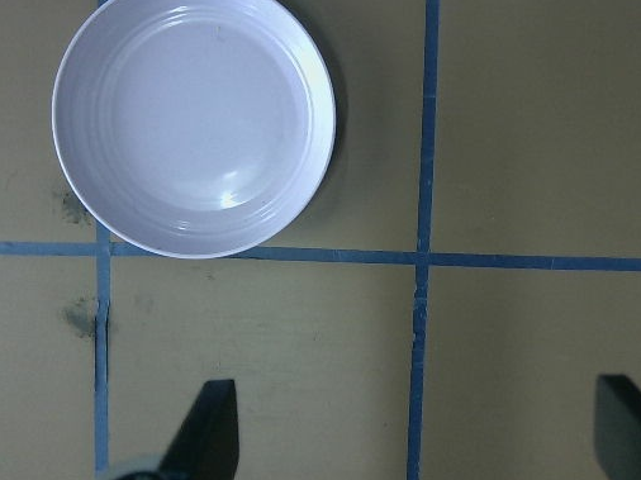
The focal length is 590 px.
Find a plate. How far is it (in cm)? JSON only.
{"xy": [194, 99], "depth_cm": 43.2}
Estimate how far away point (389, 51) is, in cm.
43.3
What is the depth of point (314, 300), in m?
0.443
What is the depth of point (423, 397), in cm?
44.8
